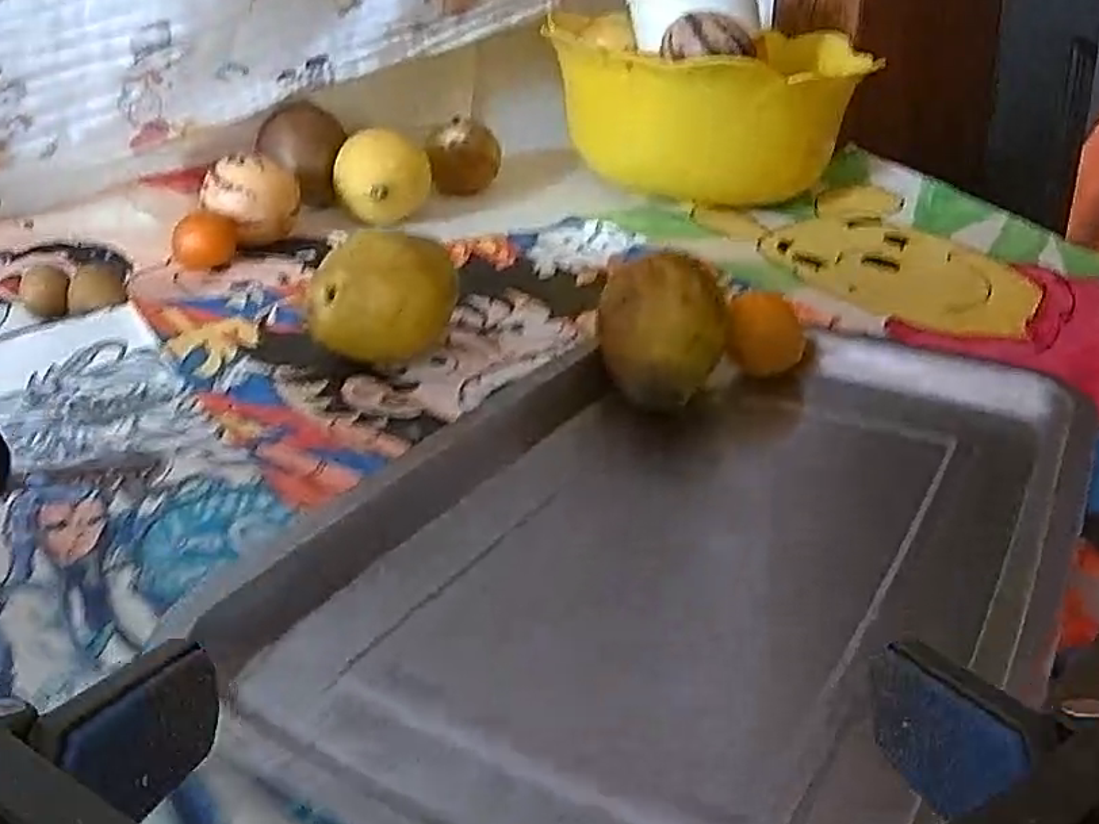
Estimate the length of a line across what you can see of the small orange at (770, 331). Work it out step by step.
Real size ≈ 3.3 cm
Opposite edges: (770, 294), (770, 379)
Apparent size = 379 - 294 = 85 px
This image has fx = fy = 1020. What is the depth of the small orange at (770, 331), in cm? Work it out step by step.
Depth = focal length · real size / apparent size = 1020 · 3.3 / 85 = 39.6 cm
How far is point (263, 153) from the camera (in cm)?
56.5
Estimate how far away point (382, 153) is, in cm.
53.1
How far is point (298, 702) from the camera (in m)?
0.236
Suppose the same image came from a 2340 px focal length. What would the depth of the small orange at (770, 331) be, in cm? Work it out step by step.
Depth = focal length · real size / apparent size = 2340 · 3.3 / 85 = 90.8 cm
